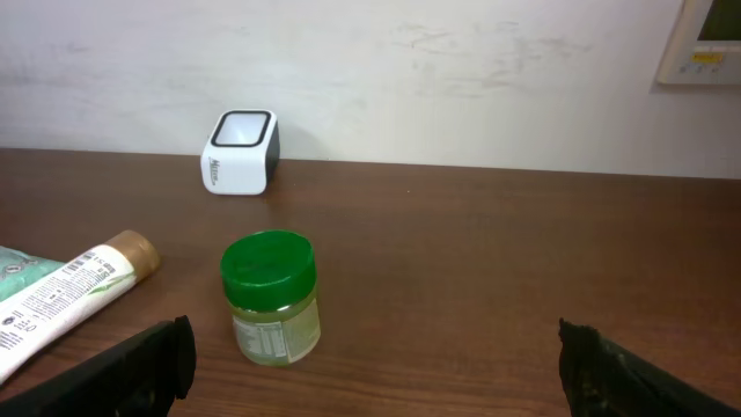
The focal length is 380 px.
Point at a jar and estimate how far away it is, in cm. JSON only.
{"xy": [269, 270], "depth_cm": 25.5}
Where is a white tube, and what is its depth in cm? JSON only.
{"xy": [58, 301], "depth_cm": 29.6}
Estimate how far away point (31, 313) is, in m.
0.288
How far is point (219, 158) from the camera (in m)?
0.507
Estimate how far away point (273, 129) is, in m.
0.554
